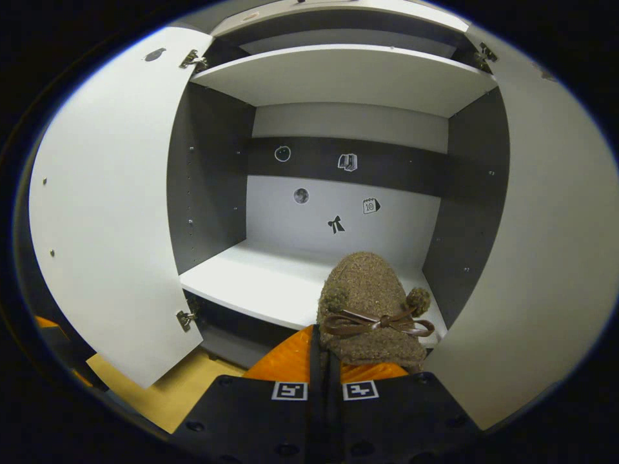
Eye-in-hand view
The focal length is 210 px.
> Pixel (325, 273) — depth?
433 millimeters
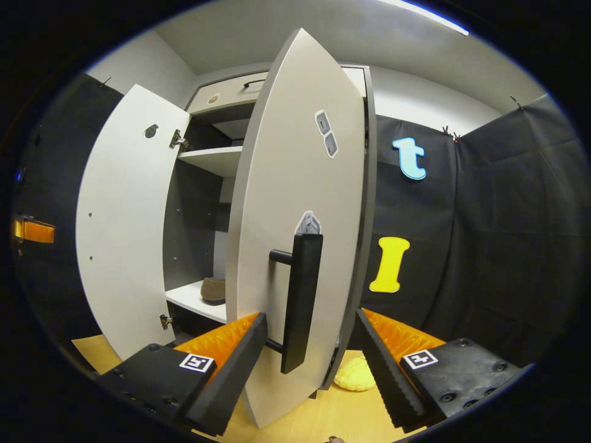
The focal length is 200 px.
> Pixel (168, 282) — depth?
479 millimeters
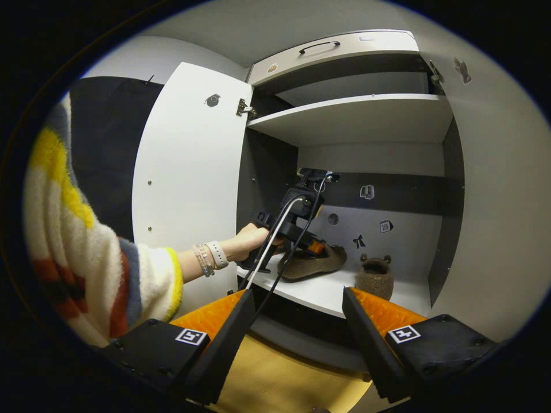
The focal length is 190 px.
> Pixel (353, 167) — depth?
530 millimeters
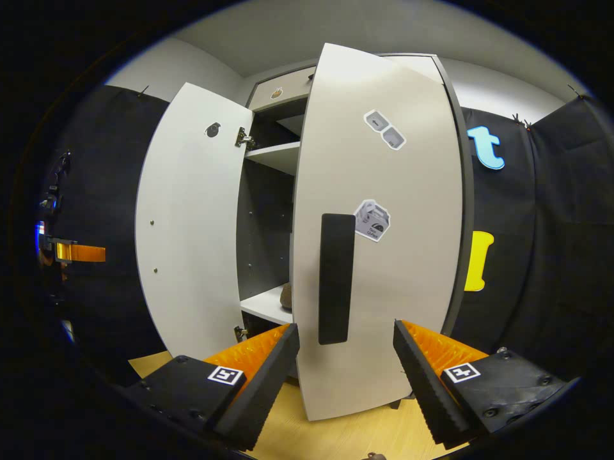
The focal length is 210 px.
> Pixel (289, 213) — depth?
745 millimeters
